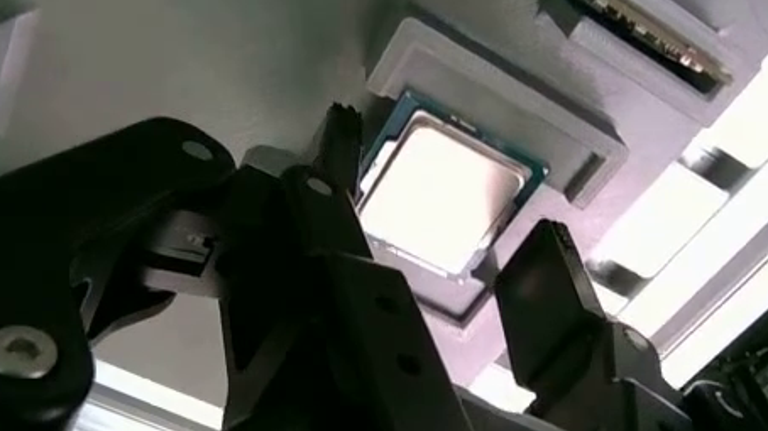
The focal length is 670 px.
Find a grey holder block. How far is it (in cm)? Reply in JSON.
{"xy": [425, 58], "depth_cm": 13.7}
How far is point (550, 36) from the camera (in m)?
0.144
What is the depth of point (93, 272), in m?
0.088
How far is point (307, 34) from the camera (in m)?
0.145
